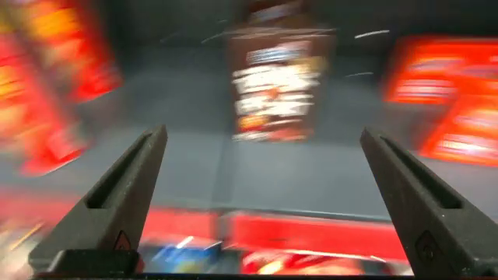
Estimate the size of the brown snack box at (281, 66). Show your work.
Actual size ~ 14.5 cm
Edge pixels: (280, 19), (285, 140)
Size in pixels = sqrt((285 - 280)**2 + (140 - 19)**2) = 121 px
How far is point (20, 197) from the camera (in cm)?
29.5
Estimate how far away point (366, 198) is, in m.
0.28
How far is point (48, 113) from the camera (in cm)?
30.7
